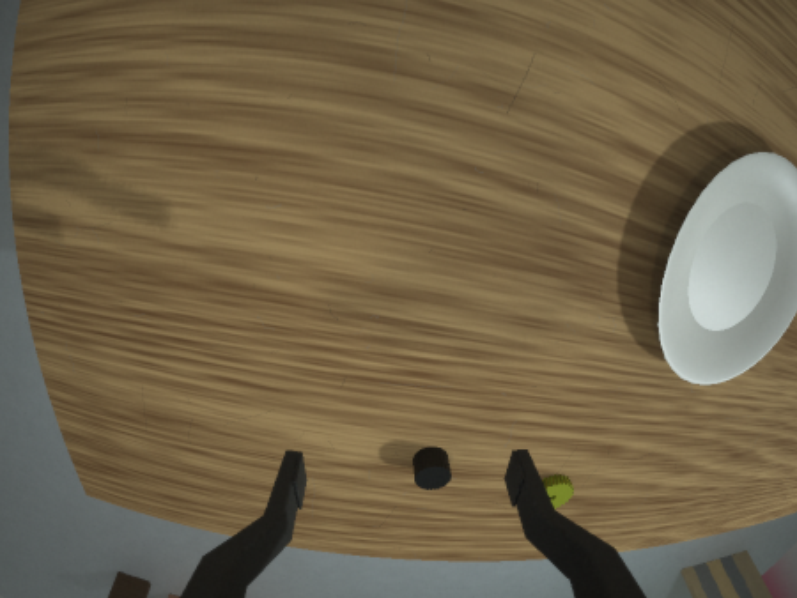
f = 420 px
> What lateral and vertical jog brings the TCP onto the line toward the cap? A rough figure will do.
26 mm to the right and 110 mm down
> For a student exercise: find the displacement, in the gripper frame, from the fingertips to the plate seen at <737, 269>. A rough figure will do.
251 mm to the right, 39 mm up and 119 mm forward
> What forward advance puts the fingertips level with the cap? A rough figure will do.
102 mm
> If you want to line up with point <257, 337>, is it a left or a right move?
left
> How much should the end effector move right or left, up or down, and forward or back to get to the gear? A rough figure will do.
142 mm to the right, 161 mm down and 114 mm forward
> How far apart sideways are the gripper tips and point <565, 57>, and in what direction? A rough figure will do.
87 mm to the right
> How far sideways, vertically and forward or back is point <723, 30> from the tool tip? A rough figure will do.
204 mm to the right, 201 mm up and 119 mm forward
